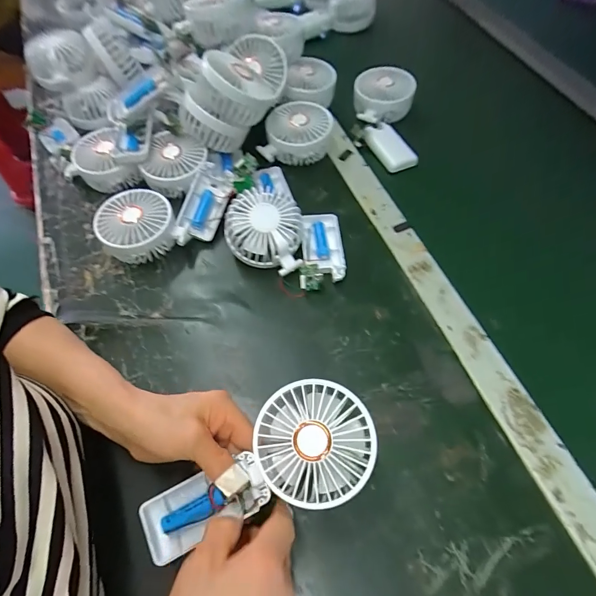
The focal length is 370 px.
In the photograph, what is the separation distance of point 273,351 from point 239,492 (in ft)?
0.515

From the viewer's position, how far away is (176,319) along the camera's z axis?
1.321 ft

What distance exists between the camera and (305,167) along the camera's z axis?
53.1 centimetres

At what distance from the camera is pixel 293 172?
0.532 m

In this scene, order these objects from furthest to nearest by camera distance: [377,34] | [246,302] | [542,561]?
[377,34] → [246,302] → [542,561]

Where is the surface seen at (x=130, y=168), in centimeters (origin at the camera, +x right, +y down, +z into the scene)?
(-21.8, -16.6, 48.2)

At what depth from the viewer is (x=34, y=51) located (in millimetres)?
555

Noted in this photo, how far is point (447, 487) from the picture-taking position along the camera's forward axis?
1.032 feet

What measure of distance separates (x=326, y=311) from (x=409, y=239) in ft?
0.486

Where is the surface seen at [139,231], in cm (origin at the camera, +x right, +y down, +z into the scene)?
(-18.4, -7.6, 42.5)

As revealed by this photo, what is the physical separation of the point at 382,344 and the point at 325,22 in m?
0.639

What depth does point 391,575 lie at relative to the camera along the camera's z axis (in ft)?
0.913

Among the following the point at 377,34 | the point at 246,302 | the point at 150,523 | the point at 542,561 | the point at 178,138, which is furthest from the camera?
the point at 377,34

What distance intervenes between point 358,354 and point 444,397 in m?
0.092

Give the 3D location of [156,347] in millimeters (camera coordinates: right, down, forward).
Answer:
(-152, 53, 383)

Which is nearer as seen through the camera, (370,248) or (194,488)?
(194,488)

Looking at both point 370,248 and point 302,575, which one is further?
point 370,248

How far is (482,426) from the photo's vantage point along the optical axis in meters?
0.346

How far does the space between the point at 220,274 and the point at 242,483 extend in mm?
254

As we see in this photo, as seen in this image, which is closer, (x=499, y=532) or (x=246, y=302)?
(x=499, y=532)

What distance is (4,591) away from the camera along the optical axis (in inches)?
6.67

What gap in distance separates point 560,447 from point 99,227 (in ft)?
1.707

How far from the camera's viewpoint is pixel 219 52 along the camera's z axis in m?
0.478
